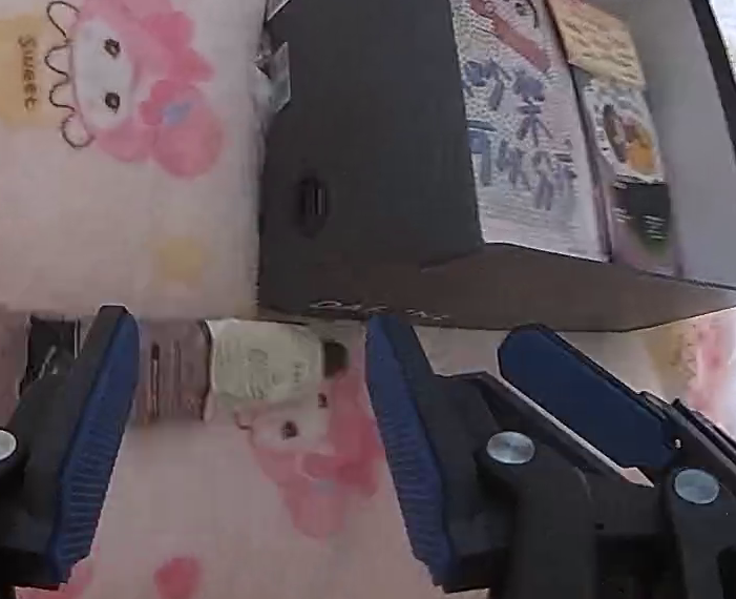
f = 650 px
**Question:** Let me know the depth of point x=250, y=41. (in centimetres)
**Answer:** approx. 24.1 centimetres

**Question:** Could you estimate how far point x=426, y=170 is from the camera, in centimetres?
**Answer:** approx. 16.4 centimetres

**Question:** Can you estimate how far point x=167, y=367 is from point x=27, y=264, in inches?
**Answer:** approx. 2.1 inches

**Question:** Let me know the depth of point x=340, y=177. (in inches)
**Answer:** approx. 7.5 inches

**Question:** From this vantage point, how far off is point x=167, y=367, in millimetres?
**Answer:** approx. 194 millimetres

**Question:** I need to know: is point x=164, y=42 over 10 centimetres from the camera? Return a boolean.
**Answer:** true

